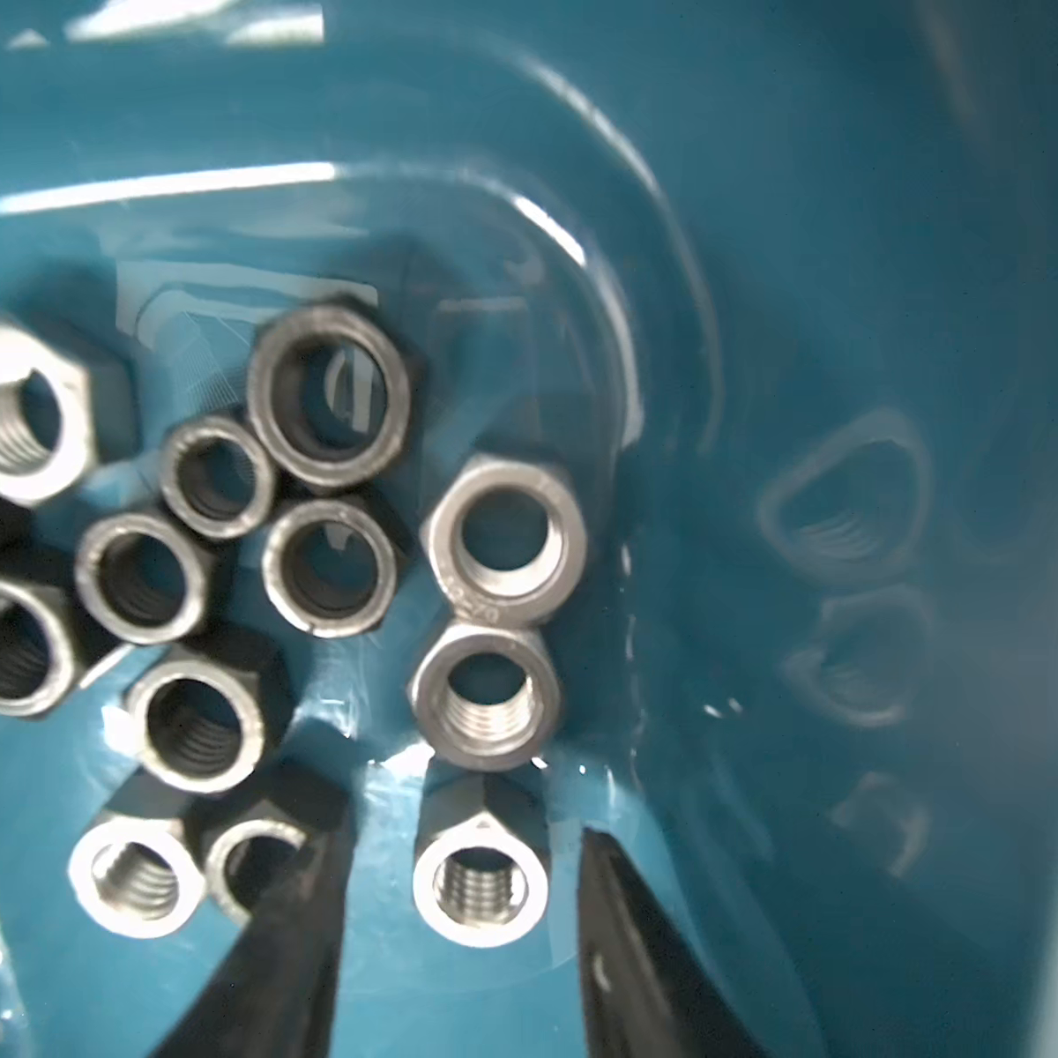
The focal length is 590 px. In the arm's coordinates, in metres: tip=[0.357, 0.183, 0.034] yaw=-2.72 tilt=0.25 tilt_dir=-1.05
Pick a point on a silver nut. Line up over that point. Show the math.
Silver nut: at (478, 880)
Where the gripper would land: (472, 851)
Error right in the picture ≈ 0.000 m
Error up in the picture ≈ -0.011 m
Picture right, in the arm's axes = (cos(yaw), sin(yaw)) = (cos(-2.72), sin(-2.72)) = (-0.912, -0.409)
Picture up, in the arm's axes = (-sin(yaw), cos(yaw)) = (0.409, -0.912)
Move = error right × picture right + error up × picture up = 0.000 × (-0.912, -0.409) + (-0.011) × (0.409, -0.912) = (-0.004, 0.010) m
Goal = tip + move = (0.357, 0.183) + (-0.004, 0.010) = (0.353, 0.193) m
Length of the move = √((-0.004)² + 0.010²) = 0.011 m
Lined up before the move (within 0.02 m)? 0.011 < 0.02, so yes
